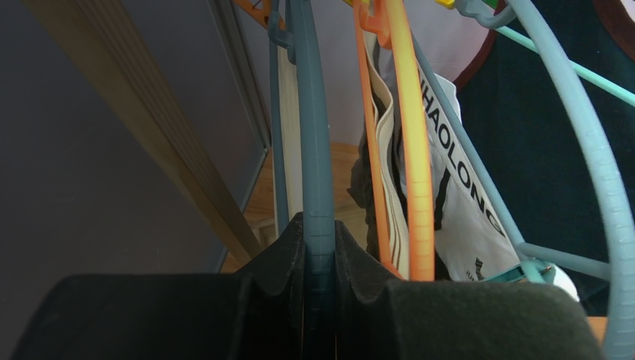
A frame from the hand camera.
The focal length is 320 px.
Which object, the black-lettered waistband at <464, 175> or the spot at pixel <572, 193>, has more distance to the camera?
the spot at pixel <572, 193>
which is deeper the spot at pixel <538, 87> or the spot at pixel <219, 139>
the spot at pixel <219, 139>
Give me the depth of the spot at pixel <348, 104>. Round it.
25 inches
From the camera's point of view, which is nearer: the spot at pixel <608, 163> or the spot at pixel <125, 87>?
the spot at pixel <608, 163>
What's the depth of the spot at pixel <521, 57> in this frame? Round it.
14 inches
